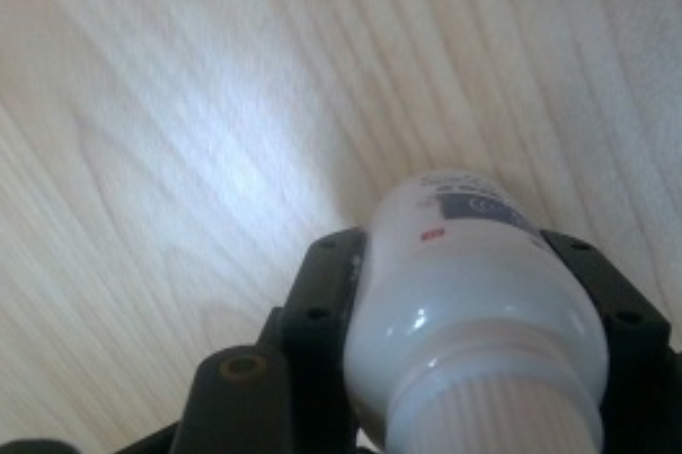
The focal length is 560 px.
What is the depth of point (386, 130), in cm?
11.1
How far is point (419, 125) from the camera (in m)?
0.111
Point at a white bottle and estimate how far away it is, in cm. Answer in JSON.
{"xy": [474, 357], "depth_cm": 6.3}
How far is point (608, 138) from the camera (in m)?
0.111
